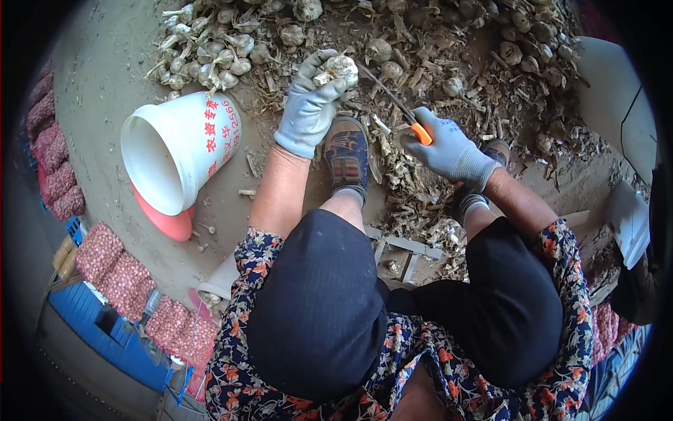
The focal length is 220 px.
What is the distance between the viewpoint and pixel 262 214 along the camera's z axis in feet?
0.972

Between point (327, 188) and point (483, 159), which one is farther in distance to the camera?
point (327, 188)

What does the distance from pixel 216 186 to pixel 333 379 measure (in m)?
0.669

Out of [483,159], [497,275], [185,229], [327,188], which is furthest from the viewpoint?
[185,229]

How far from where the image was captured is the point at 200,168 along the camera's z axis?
0.354 metres

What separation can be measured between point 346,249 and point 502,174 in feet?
0.712

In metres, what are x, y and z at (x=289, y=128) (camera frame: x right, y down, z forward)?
(-0.063, -0.117, 0.262)

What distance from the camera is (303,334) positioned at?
13.9 cm

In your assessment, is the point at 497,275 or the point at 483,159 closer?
the point at 497,275

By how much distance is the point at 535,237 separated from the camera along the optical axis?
0.186 metres

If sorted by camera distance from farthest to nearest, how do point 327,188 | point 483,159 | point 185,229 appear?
point 185,229, point 327,188, point 483,159

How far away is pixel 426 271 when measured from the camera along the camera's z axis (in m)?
0.692

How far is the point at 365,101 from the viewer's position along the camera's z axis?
0.388m

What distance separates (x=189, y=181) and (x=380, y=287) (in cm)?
42.6

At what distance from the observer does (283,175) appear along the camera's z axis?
28.9 centimetres

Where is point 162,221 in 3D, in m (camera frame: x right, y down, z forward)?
(-0.652, 0.012, 0.608)

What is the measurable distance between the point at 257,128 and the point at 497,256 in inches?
21.40

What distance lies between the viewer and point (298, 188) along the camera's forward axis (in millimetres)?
312

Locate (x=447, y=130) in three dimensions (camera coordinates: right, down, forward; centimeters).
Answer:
(14.2, -11.2, 23.5)

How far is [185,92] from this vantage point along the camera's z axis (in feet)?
1.376

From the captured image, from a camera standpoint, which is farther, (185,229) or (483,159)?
(185,229)

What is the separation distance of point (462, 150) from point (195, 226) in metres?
0.961

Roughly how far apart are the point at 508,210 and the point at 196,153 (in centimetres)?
51.2
